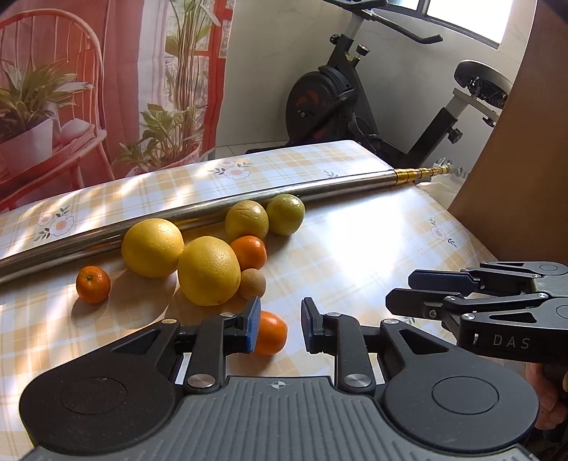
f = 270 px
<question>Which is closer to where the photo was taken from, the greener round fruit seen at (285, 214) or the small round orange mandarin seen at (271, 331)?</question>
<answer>small round orange mandarin</answer>
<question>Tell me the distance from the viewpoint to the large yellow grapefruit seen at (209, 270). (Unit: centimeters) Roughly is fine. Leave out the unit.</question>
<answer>20</answer>
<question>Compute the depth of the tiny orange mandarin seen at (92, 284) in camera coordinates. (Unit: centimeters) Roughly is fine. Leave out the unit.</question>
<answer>19</answer>
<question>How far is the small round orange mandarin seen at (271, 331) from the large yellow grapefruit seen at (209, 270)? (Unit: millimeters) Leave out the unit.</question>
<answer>66</answer>
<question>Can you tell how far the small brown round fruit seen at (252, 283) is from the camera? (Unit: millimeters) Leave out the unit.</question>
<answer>230</answer>
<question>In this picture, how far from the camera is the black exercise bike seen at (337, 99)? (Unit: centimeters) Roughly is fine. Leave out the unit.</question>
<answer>98</answer>
